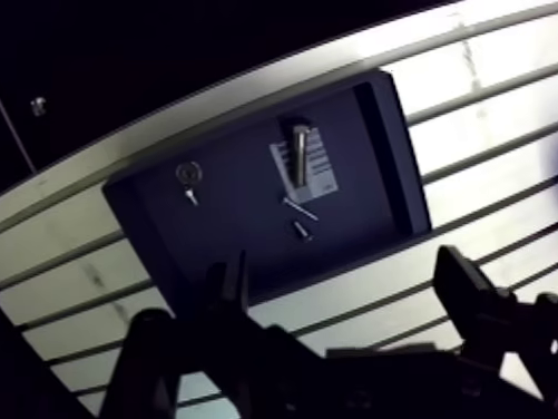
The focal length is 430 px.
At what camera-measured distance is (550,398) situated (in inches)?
4.12

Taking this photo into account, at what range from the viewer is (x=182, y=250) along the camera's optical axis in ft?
1.07

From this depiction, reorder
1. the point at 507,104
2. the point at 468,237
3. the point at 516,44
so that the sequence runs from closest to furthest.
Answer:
the point at 516,44, the point at 507,104, the point at 468,237

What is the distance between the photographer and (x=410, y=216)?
30.3 cm

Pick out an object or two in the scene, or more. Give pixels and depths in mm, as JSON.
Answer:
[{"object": "small grey card", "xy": [314, 176], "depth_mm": 308}]

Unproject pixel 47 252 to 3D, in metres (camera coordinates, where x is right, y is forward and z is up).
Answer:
(-0.198, 0.327, -0.036)

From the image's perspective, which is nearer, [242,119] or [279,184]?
[242,119]

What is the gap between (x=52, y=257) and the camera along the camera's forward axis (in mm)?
329

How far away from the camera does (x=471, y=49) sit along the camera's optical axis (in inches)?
11.04

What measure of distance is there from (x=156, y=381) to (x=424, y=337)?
0.36 m

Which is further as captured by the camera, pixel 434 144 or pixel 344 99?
pixel 434 144

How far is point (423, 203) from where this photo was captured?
0.30 m

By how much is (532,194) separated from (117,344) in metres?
0.41

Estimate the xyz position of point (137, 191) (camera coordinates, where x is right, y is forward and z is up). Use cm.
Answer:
(-10.5, 30.6, 1.4)

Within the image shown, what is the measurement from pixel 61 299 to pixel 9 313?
7.2 centimetres

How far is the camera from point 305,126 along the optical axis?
10.98 inches

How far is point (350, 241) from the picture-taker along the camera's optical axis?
0.33m

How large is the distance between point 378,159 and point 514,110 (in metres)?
0.13
